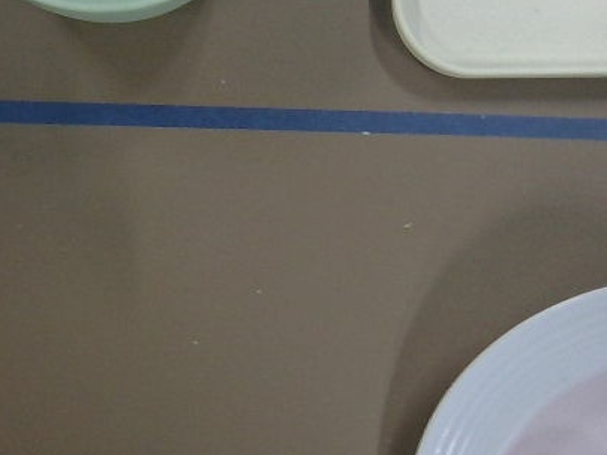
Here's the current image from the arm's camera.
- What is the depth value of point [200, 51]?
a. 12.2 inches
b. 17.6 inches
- a. 12.2 inches
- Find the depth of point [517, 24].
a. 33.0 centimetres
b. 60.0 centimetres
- a. 33.0 centimetres
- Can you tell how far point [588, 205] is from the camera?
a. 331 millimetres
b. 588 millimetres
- a. 331 millimetres
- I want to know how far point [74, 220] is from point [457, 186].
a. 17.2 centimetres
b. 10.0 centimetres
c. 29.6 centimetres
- a. 17.2 centimetres
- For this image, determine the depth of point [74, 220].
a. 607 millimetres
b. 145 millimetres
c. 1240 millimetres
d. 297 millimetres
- d. 297 millimetres
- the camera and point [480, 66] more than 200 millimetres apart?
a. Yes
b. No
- a. Yes
